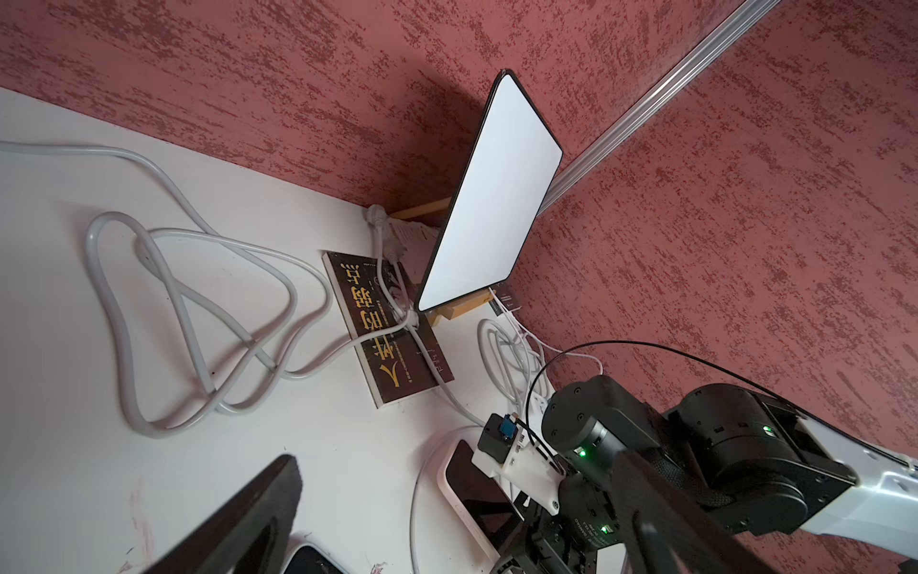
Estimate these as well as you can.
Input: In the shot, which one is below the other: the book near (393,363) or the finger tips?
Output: the finger tips
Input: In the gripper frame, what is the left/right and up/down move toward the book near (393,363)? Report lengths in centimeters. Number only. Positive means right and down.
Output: [-7.9, 18.2]
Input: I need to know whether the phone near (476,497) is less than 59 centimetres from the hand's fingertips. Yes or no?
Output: yes
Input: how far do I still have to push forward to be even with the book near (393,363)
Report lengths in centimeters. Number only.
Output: 26.3
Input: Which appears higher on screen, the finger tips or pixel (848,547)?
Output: the finger tips
